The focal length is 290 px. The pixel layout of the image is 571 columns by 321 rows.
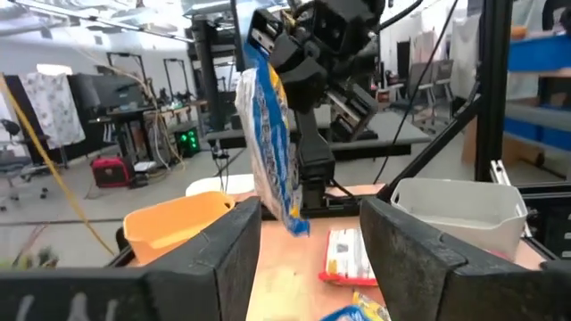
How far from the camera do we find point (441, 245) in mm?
67

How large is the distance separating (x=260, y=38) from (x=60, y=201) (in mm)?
4248

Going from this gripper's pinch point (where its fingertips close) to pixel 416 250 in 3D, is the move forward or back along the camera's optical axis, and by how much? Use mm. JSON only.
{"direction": "back", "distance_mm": 40}

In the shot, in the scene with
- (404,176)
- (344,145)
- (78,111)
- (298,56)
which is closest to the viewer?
(298,56)

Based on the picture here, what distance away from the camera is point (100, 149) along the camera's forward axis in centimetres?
509.0

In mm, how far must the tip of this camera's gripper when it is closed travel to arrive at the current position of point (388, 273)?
34

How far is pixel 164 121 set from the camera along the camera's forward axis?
455.6 centimetres

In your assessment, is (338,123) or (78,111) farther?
(78,111)

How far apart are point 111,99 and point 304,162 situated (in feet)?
13.950

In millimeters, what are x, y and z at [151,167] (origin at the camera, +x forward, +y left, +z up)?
(3960, 1878, -54)

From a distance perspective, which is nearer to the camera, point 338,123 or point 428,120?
point 338,123

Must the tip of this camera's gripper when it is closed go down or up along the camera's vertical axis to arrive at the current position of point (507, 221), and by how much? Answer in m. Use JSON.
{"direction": "down", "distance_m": 0.065}

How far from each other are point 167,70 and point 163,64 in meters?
0.132

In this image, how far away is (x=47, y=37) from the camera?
4609 millimetres

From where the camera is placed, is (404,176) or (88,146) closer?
(404,176)

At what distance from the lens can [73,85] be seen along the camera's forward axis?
15.545 feet

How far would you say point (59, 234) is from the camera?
2.607m

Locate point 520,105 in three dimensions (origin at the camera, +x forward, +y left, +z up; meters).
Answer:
(2.400, -1.954, 0.484)

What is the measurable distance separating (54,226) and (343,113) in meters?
3.456

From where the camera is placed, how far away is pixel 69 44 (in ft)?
15.451

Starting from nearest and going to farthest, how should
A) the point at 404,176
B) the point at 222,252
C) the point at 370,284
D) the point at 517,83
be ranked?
the point at 222,252, the point at 370,284, the point at 404,176, the point at 517,83

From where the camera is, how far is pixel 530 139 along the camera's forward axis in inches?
89.05

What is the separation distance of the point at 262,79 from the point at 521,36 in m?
2.787

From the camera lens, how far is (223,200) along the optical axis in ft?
2.080

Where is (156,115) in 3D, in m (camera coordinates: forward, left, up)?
(4.292, 1.956, 0.713)

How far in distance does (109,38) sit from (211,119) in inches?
197.73

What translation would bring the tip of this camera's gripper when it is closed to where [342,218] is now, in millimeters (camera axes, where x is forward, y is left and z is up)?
(526, -109, -101)
